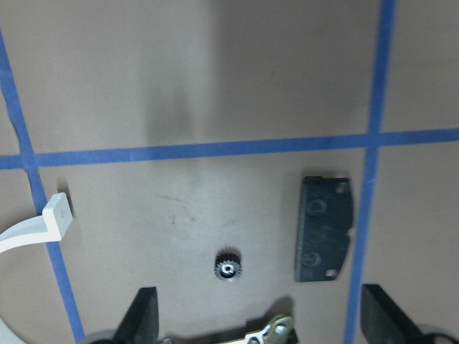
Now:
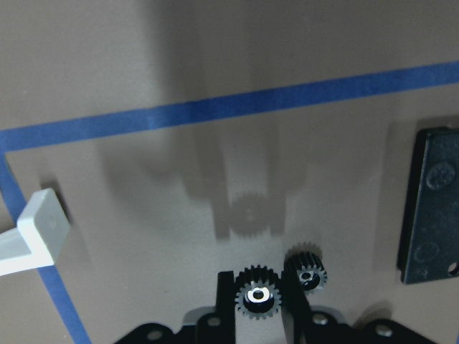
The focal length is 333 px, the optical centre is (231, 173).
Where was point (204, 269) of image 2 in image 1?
[160, 258]
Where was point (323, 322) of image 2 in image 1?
on the gripper
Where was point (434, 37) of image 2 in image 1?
[310, 122]
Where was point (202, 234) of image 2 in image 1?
[160, 233]
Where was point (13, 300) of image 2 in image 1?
[26, 267]
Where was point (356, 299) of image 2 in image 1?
[268, 292]
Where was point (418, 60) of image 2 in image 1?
[300, 134]
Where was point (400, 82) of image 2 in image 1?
[290, 146]
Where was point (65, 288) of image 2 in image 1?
[63, 262]
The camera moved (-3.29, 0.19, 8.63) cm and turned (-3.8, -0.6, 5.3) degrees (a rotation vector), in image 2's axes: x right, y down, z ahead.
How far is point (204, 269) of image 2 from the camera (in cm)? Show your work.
Same point in image 1: (160, 258)
Lens distortion: small
With the camera's turn undone = (160, 258) rotated by (3.8, 0.6, -5.3) degrees = (172, 241)
Parallax in x = 172 - 204 = -32 px
Pixels from centre = 172 - 231 = -59 px
Depth = (focal length × move right - pixels from centre × move ahead) / parallax = (333 × (-3.29) - (-59) × 8.63) / (-32) = (-1095.57 - (-509.17)) / (-32) = -586.4 / (-32) = 18.3 cm
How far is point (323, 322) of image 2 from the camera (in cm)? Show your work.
Same point in image 1: it moves with the camera, so can't triangulate
Depth ≈ 11.2 cm
